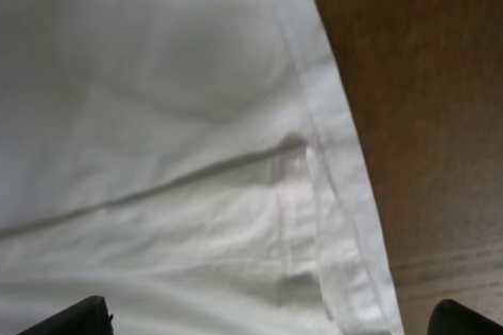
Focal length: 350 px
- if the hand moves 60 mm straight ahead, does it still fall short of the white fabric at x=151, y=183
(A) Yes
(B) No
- A
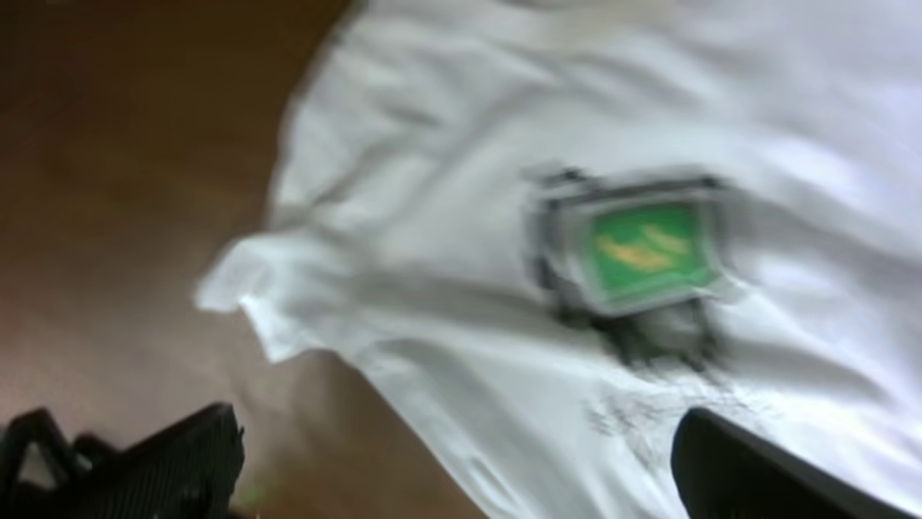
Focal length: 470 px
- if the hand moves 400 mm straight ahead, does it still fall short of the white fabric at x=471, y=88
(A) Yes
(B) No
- B
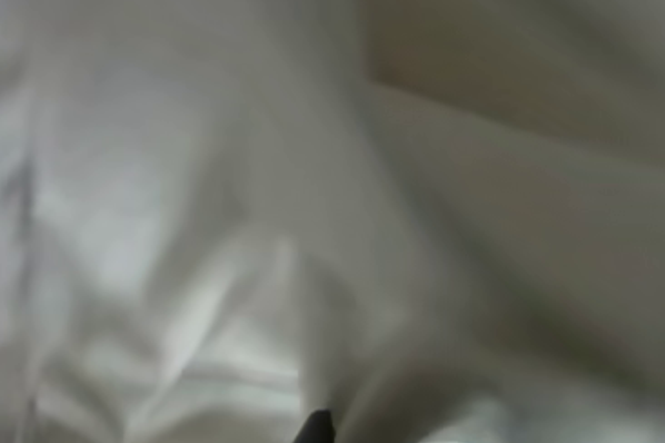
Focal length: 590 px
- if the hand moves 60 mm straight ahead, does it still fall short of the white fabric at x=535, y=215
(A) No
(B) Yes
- A
